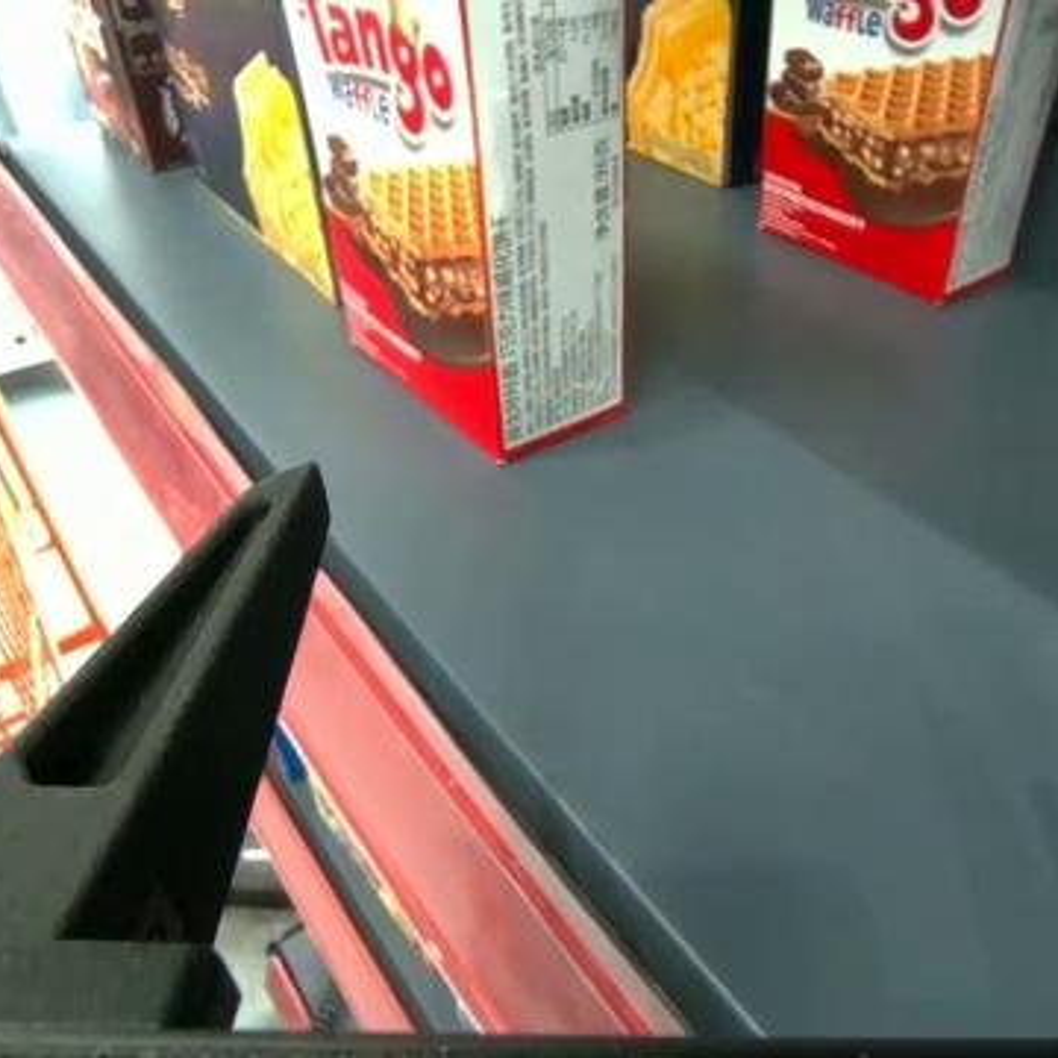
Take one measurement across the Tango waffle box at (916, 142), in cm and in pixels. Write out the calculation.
Real span ≈ 10.3 cm
Edges: (764, 130), (1037, 152)
Apparent span = √((1037 - 764)² + (152 - 130)²) = 274 px
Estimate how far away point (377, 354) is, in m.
0.313
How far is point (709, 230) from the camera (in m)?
0.405
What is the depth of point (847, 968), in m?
0.168
